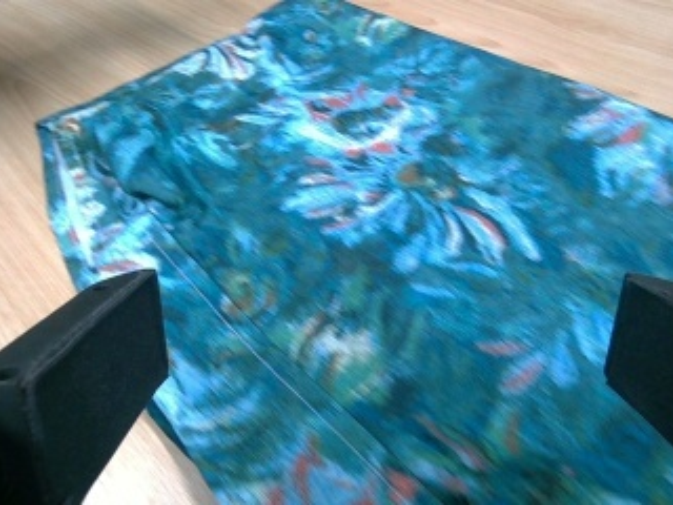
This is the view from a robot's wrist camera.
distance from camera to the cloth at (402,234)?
Maybe 18.1 centimetres.
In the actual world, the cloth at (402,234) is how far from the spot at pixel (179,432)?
~10.5 centimetres
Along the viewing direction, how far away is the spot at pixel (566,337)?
Its depth is about 15.5 centimetres.
